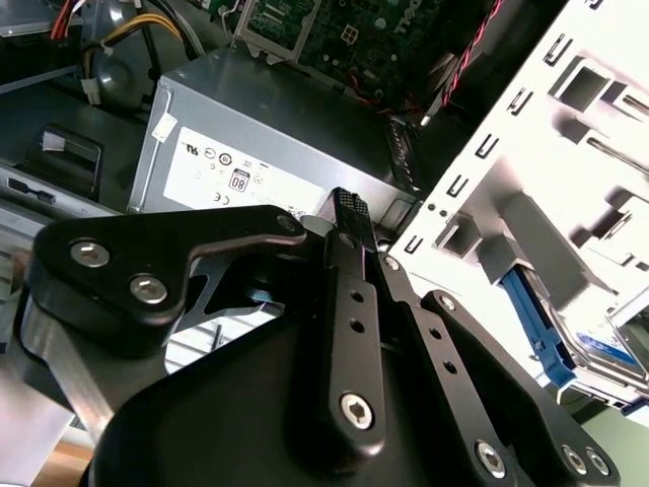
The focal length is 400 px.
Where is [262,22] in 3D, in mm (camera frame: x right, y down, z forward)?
(-43, -156, 283)

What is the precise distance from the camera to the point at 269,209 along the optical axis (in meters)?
0.115

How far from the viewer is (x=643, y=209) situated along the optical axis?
361 mm

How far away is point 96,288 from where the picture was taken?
0.066m

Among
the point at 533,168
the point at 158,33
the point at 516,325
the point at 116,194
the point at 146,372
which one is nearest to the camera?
the point at 146,372

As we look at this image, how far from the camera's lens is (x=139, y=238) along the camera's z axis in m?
0.081

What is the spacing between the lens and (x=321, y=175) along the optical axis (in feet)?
0.681

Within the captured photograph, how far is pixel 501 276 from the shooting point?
375 mm

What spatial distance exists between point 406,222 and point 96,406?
6.73 inches

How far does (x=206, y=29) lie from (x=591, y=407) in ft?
7.325

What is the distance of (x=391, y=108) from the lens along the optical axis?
320 mm

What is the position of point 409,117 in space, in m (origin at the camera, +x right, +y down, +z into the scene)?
(0.070, -0.102, 0.328)

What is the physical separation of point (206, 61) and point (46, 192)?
11.4cm

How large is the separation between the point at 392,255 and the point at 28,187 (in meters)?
0.196

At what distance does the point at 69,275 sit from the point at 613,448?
2307 mm

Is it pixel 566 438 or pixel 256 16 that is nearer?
pixel 566 438

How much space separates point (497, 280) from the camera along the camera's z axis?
37.8 centimetres

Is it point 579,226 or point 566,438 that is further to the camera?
point 579,226

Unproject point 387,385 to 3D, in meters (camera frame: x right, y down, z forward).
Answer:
(0.013, 0.029, 0.082)

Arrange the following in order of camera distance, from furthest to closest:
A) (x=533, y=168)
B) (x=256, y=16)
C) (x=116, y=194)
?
1. (x=533, y=168)
2. (x=256, y=16)
3. (x=116, y=194)

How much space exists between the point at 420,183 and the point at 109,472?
0.679ft

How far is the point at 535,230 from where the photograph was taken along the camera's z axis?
33.1cm

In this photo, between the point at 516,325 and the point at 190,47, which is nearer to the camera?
the point at 190,47
